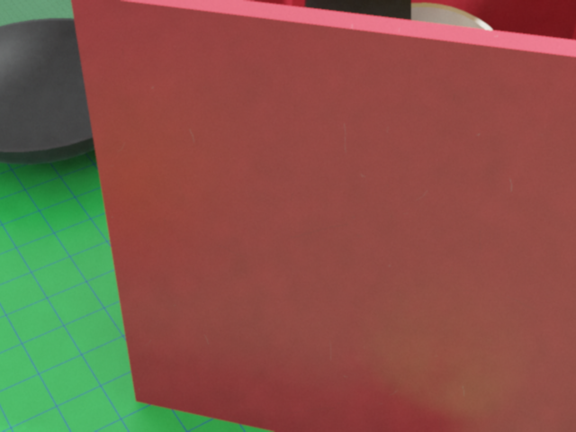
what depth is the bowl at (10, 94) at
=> 63.2 cm
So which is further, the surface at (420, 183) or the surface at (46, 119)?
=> The surface at (46, 119)
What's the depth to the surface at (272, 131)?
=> 31.5 cm
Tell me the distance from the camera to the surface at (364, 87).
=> 29.5 cm
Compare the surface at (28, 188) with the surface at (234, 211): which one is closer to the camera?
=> The surface at (234, 211)
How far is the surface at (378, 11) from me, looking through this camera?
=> 47.6 cm
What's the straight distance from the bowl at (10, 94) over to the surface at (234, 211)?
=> 34.6 cm
